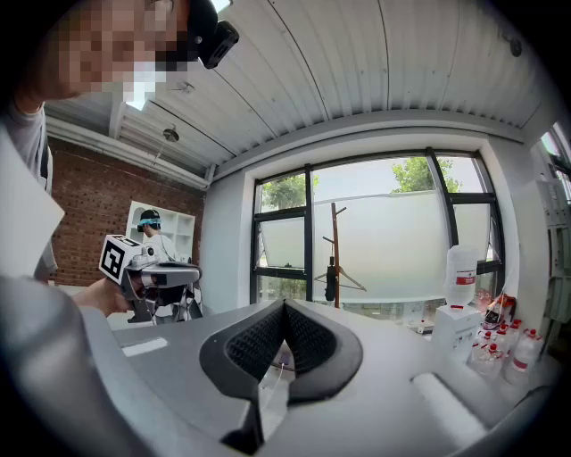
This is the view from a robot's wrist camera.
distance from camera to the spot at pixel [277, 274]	1.8m
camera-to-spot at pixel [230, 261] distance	1.9m
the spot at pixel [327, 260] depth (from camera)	1.6m
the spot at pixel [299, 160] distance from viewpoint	1.7m
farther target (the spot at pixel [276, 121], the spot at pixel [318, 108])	The spot at pixel [276, 121]
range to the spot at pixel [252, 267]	2.0m
